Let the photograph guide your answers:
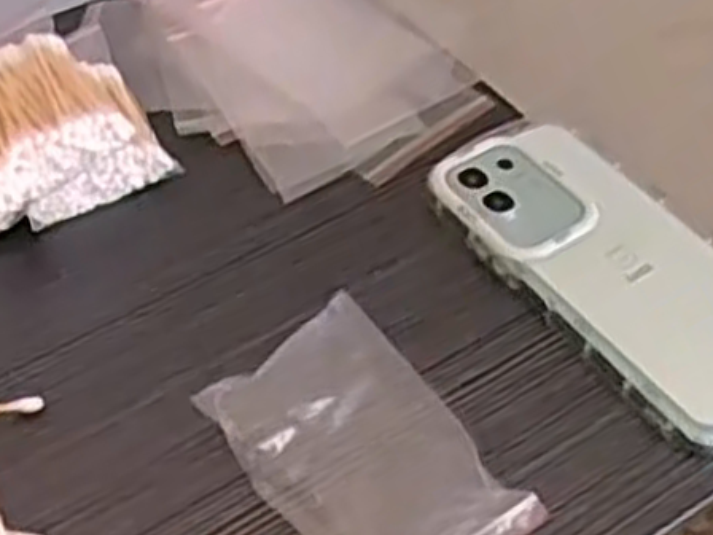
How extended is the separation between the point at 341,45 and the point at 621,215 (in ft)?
0.525

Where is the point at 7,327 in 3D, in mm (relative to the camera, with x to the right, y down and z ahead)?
(-140, 24, 457)

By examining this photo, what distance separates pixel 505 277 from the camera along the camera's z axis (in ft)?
1.544

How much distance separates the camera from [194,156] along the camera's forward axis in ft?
1.708

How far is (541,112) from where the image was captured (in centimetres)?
73.5

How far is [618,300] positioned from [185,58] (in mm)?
234

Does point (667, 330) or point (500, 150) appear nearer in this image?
point (667, 330)

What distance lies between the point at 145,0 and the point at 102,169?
12.1cm

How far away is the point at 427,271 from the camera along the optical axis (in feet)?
1.577

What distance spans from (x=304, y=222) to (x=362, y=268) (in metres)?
0.035

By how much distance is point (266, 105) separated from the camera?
526 millimetres

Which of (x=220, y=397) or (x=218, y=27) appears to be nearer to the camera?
(x=220, y=397)

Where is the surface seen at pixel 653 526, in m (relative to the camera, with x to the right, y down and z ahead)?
(0.106, 0.092, 0.420)

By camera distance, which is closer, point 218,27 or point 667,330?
point 667,330

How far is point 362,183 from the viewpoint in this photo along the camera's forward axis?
0.508 metres

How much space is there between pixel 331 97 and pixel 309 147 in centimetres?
3.1

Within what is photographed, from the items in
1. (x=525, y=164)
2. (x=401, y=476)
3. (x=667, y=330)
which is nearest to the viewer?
(x=401, y=476)

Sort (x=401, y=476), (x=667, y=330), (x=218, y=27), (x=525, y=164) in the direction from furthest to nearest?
(x=218, y=27) > (x=525, y=164) > (x=667, y=330) > (x=401, y=476)

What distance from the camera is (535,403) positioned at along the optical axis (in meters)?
0.438

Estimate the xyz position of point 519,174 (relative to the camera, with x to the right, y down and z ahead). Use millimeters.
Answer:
(70, -40, 496)

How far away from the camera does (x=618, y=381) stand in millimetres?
437

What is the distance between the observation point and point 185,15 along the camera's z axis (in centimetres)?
55.7

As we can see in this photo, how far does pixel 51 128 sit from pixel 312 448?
16.5 cm
